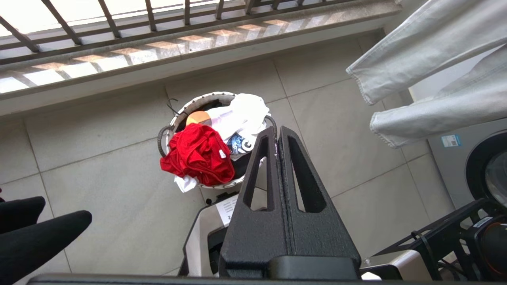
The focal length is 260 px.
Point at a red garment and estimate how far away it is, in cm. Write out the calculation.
Location: (194, 159)
Endpoints: (169, 143), (231, 163)
Apparent size = √((231 - 169)² + (163 - 143)²) = 65 px
Real size ≈ 22.8 cm
Distance = focal length × real size / apparent size = 260 × 22.8 / 65 = 91.2 cm
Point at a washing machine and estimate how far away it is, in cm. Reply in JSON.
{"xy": [469, 149], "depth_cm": 139.7}
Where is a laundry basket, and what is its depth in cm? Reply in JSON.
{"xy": [224, 97], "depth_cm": 100.6}
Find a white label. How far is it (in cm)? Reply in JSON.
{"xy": [226, 206], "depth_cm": 104.2}
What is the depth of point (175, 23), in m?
0.993
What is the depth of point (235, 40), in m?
1.126
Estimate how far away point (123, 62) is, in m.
0.995
